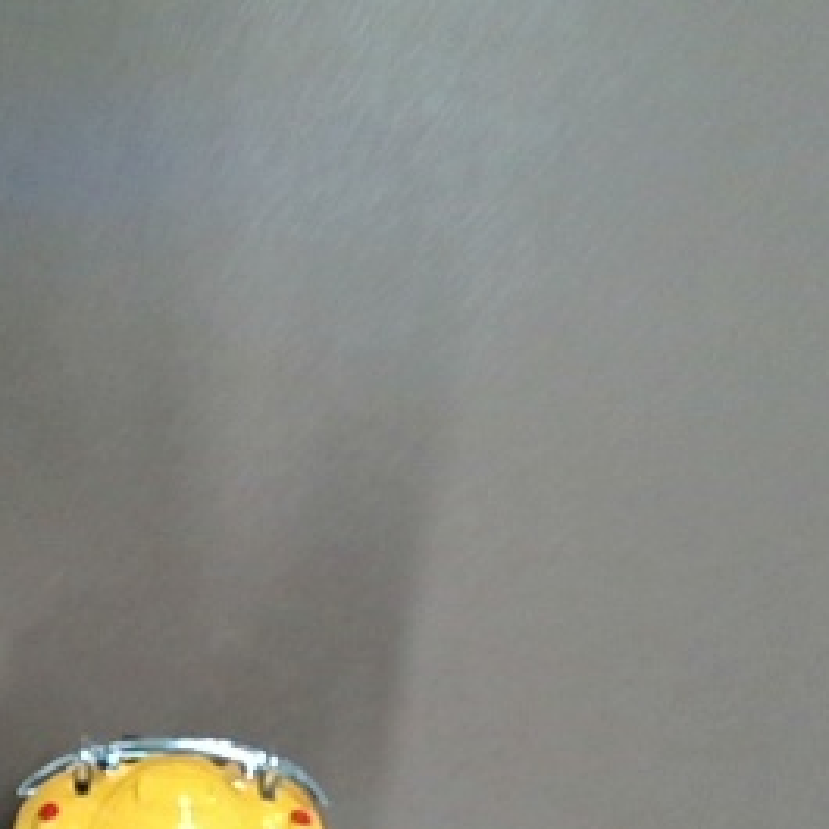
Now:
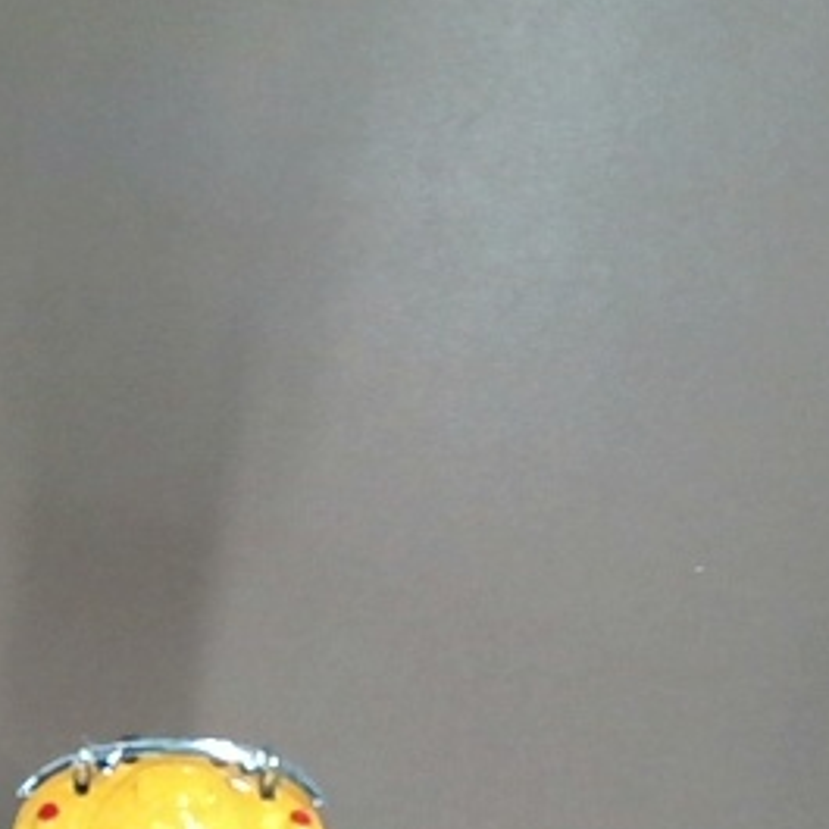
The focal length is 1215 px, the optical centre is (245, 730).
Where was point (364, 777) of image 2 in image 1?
[315, 749]
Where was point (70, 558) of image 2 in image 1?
out of view
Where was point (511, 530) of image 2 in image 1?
[535, 322]
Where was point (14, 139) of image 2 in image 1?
out of view
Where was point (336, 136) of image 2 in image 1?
out of view
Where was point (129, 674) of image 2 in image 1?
out of view
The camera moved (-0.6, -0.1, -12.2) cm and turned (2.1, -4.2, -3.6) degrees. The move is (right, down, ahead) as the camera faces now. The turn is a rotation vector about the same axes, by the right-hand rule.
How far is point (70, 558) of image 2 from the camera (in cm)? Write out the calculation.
Match in image 1: out of view, so can't triangulate
Estimated depth ~ 29.1 cm
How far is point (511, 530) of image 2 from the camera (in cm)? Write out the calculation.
Match in image 1: (535, 322)
Lens distortion: small
With the camera's turn undone = (535, 322) rotated by (-2.1, 4.2, 3.6) degrees = (651, 385)
Shift in y = 385 - 530 = -145 px
Pixels from centre = 385 - 730 = -345 px
Depth = (focal length * move down - pixels from centre * move ahead) / shift = (1215 * (-0.1) - (-345) * (-12.2)) / (-145) = (-121.5 - 4209) / (-145) = -4330.5 / (-145) = 29.9 cm
